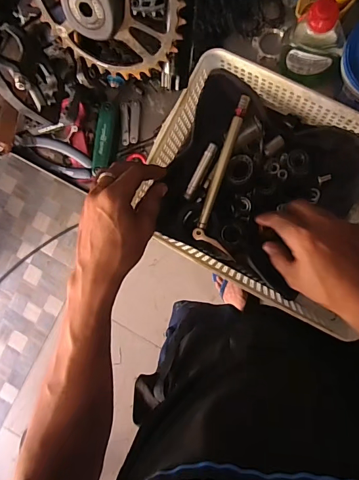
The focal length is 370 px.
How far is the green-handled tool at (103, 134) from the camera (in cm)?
53.0
